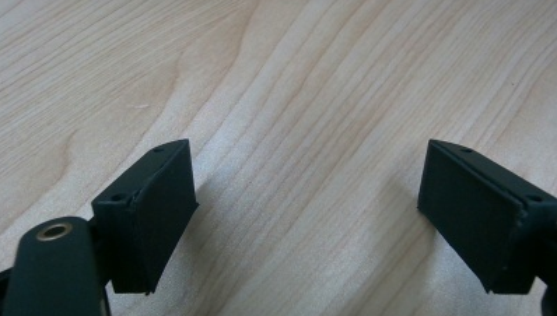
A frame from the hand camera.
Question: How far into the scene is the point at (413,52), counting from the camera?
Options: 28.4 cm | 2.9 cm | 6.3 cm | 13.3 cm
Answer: 13.3 cm

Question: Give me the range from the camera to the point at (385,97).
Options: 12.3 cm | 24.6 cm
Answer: 12.3 cm

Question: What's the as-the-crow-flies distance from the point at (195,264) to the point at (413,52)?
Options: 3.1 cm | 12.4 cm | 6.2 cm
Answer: 12.4 cm

